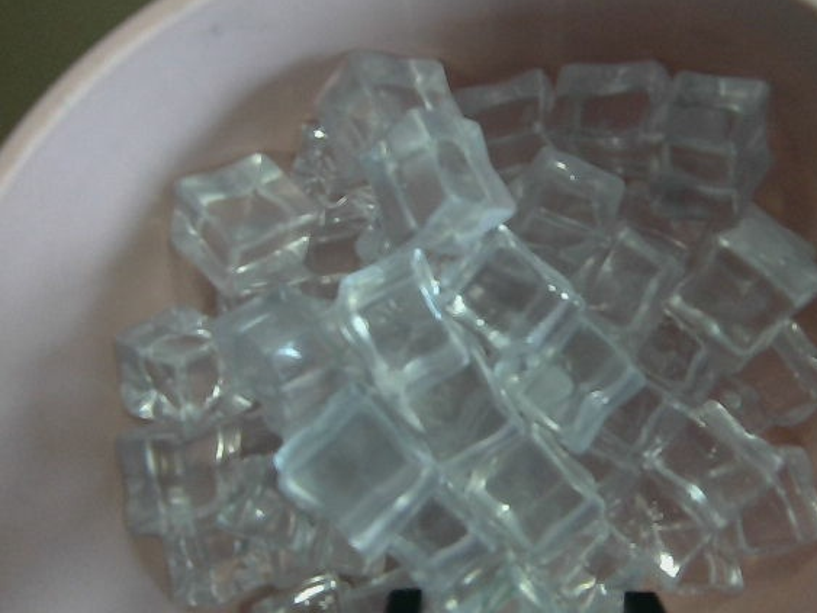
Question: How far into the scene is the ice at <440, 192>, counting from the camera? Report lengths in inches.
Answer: 5.4 in from the camera.

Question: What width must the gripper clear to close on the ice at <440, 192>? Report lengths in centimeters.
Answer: About 2.5 cm.

